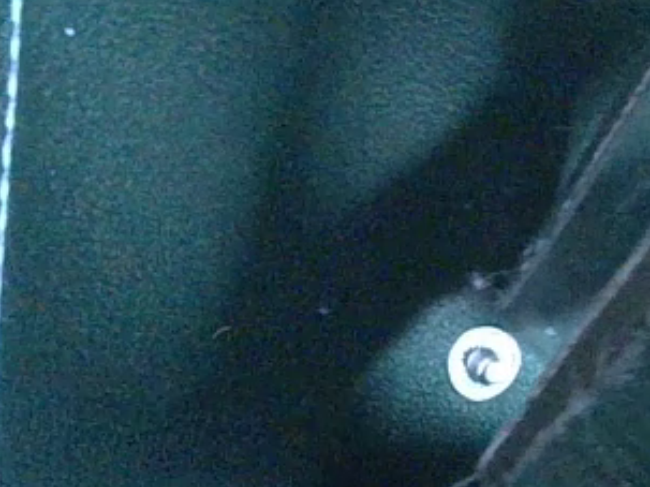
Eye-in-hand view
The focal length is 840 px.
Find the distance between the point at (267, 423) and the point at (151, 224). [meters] 0.025 m.
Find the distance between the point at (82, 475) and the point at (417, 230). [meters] 0.042 m.
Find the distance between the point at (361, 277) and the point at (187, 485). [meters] 0.028 m.
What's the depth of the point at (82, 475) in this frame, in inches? 3.5 in.
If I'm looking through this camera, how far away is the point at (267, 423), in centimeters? 9.2 cm.
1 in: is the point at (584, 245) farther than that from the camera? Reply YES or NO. YES.
